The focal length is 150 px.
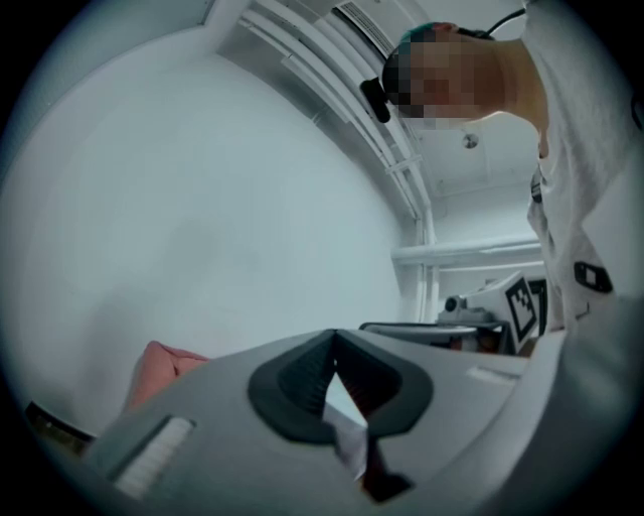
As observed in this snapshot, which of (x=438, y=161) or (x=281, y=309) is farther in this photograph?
(x=438, y=161)

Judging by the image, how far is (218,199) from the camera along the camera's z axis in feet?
2.04

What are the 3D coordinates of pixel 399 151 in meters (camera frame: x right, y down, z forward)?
(0.777, -1.155, 1.362)

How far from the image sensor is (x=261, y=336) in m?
0.72

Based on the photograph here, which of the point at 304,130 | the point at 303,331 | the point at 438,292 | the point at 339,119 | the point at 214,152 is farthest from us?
the point at 438,292

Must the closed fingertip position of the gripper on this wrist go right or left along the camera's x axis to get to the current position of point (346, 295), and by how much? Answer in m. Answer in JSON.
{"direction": "right", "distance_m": 0.141}

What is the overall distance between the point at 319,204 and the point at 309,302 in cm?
70.9

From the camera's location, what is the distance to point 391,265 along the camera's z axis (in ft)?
6.17

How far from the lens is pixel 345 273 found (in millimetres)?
1232

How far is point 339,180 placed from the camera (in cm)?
127.1

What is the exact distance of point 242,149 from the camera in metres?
0.69

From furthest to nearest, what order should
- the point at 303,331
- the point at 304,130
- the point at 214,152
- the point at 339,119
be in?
1. the point at 339,119
2. the point at 304,130
3. the point at 303,331
4. the point at 214,152

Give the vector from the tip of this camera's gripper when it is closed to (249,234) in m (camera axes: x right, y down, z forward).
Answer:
(-0.423, -0.174, 0.618)

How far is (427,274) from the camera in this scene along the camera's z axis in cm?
182.0

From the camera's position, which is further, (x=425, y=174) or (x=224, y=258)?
(x=425, y=174)

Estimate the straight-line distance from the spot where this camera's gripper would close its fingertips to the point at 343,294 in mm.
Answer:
1122

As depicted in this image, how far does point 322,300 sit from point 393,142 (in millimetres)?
1716

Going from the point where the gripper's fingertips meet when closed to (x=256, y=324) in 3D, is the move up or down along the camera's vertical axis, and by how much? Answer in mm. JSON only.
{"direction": "down", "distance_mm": 298}

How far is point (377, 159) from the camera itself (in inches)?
72.83

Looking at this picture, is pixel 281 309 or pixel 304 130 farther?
pixel 304 130

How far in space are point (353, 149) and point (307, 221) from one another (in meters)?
1.18

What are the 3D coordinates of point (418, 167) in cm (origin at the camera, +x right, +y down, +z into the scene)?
(100.5, -101.0, 141.0)

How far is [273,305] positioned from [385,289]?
4.507 ft

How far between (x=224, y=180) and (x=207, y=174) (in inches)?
3.63

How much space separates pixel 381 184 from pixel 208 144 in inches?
76.55

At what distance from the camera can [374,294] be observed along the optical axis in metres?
1.54

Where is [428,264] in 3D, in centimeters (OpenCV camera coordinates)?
(128.1, 9.3, 174.4)
